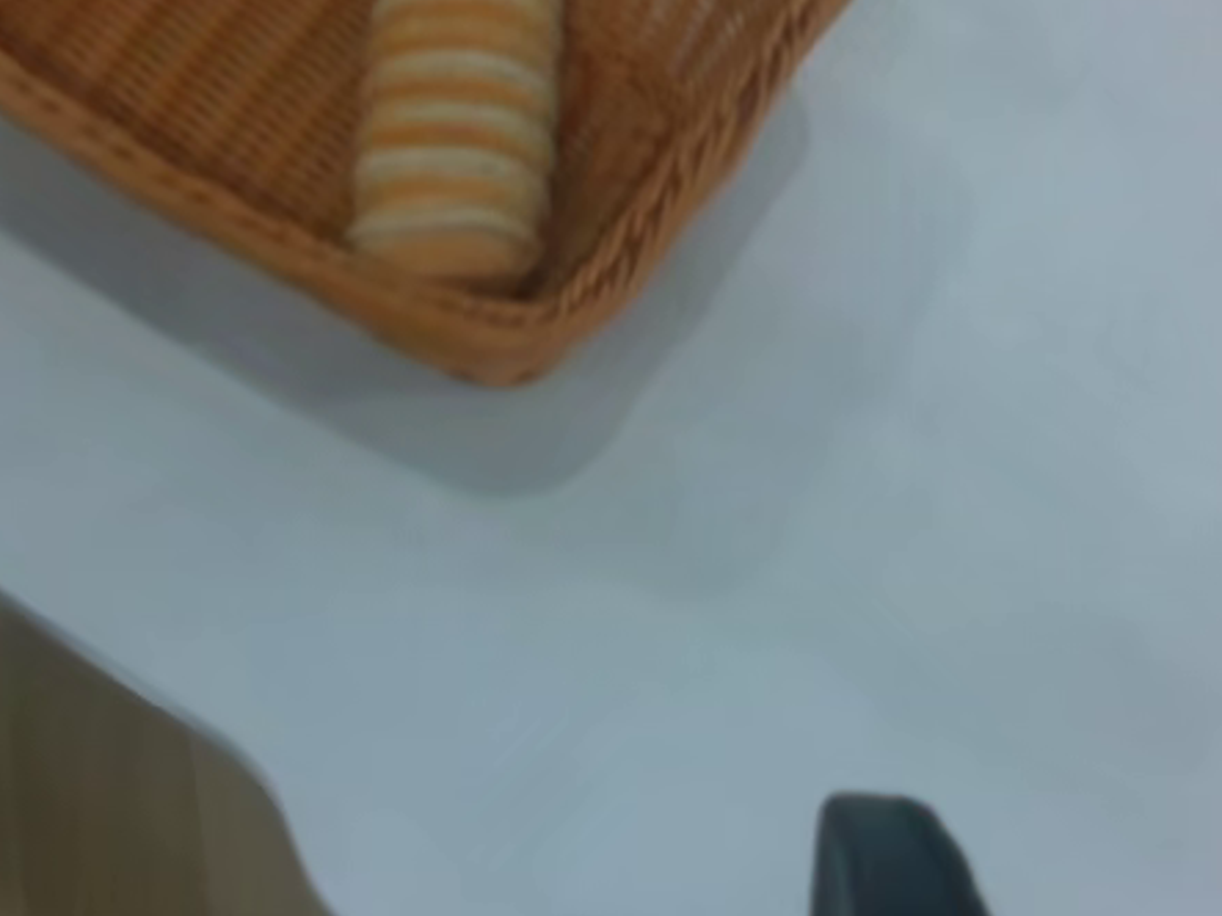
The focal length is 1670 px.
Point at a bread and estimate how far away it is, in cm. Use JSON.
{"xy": [464, 42], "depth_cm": 51.4}
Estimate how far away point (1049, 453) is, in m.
0.53
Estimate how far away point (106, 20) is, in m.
0.57
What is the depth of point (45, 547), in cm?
49.9
